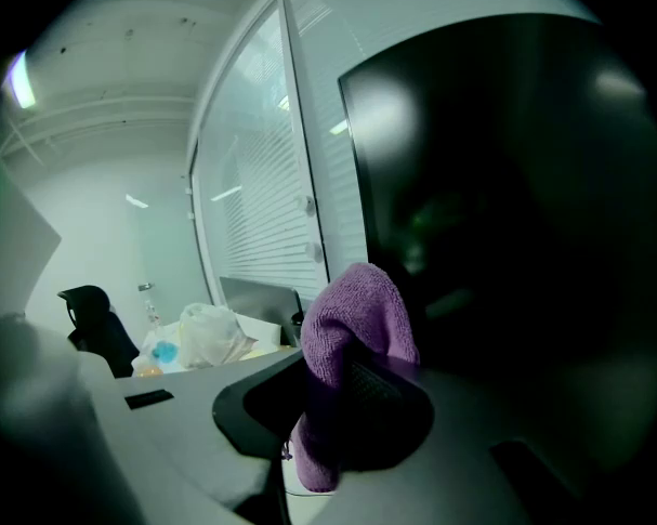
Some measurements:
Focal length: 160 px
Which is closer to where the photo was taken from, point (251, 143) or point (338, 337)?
point (338, 337)
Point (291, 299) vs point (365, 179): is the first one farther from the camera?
Yes.
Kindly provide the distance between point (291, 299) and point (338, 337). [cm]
31.3
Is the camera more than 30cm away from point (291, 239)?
Yes.
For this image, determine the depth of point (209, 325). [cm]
39.8
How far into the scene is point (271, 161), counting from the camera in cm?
38.9
